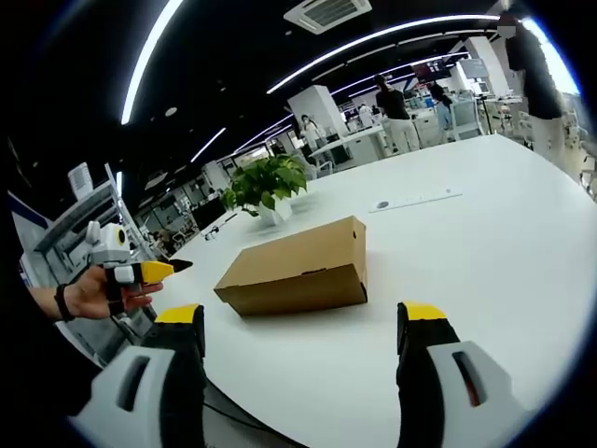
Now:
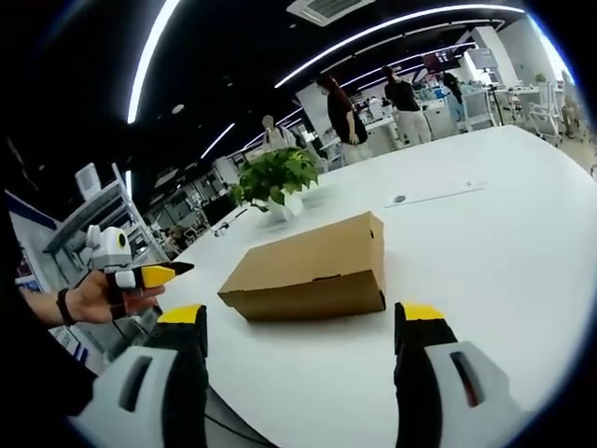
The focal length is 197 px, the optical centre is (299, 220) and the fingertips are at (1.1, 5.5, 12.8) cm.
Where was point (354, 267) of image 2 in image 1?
[338, 262]
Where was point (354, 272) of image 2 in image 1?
[337, 266]
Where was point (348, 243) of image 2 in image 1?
[332, 242]
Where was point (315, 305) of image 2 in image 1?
[304, 298]
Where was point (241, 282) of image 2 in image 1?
[235, 278]
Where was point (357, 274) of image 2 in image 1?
[340, 268]
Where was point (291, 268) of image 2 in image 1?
[282, 265]
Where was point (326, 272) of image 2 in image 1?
[313, 267]
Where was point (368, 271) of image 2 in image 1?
[350, 264]
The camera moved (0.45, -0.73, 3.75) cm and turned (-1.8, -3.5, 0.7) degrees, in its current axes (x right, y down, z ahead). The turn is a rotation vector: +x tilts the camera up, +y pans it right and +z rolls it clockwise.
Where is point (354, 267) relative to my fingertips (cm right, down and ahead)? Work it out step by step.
Match in image 1: (338, 262)
Lens distortion: too large to triangulate
Depth: about 22.9 cm
Right of the camera: about 6.8 cm
Down from the camera: about 5.7 cm
From the fingertips = (right, down, depth) - fingertips = (6.8, 5.7, 22.9) - (1.1, 5.5, 12.8) = (5.7, 0.2, 10.1) cm
Between the fingers? no
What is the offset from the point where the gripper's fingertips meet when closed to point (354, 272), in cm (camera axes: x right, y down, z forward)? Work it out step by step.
Match in image 1: (337, 266)
Lens distortion: too large to triangulate
Depth: about 22.1 cm
Right of the camera: about 6.5 cm
Down from the camera: about 6.2 cm
From the fingertips = (right, down, depth) - fingertips = (6.5, 6.2, 22.1) - (1.1, 5.5, 12.8) = (5.4, 0.7, 9.3) cm
Between the fingers? no
